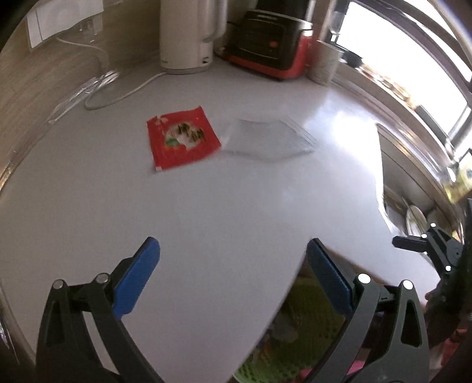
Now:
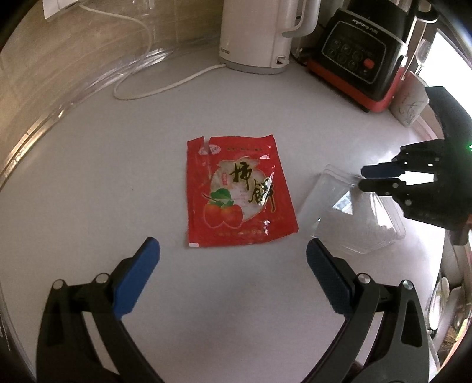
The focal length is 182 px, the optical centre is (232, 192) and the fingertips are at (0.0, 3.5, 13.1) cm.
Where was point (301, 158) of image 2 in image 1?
[228, 119]
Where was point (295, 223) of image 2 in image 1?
[220, 145]
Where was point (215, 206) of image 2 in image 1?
[169, 147]
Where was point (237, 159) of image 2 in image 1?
[179, 123]
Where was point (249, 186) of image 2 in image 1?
[188, 134]
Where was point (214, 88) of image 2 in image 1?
[159, 89]
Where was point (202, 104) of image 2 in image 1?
[153, 100]
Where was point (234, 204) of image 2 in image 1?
[180, 144]
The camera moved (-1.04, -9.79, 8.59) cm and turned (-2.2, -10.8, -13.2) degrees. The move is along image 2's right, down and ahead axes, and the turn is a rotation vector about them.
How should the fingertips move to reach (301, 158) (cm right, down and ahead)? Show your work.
Same point in image 1: (228, 119)
Lens distortion: too large to triangulate
Depth ≈ 19.5 cm
Right of the camera ≈ 7.9 cm
Down from the camera ≈ -3.9 cm
Offset = (right, down, depth) − fingertips = (7.9, -3.9, 19.5) − (0.0, 3.5, 13.1) = (7.9, -7.4, 6.4) cm
Between the fingers? no
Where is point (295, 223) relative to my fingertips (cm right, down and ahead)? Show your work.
Same point in image 1: (220, 145)
Lens distortion: small
With the camera's turn undone = (220, 145) rotated by (2.2, 10.8, 13.2) degrees = (266, 139)
Parallax in y = 139 − 223 = -84 px
Pixels from centre = 139 − 192 = -53 px
Depth = (focal length × move down − pixels from centre × move ahead) / parallax = (182 × (-9.79) − (-53) × 8.59) / (-84) = (-1781.78 − (-455.27)) / (-84) = -1326.51 / (-84) = 15.8 cm
Right of the camera ≈ 5.7 cm
Down from the camera ≈ 2.9 cm
Offset = (right, down, depth) − fingertips = (5.7, 2.9, 15.8) − (0.0, 3.5, 13.1) = (5.7, -0.6, 2.7) cm
Between the fingers? no
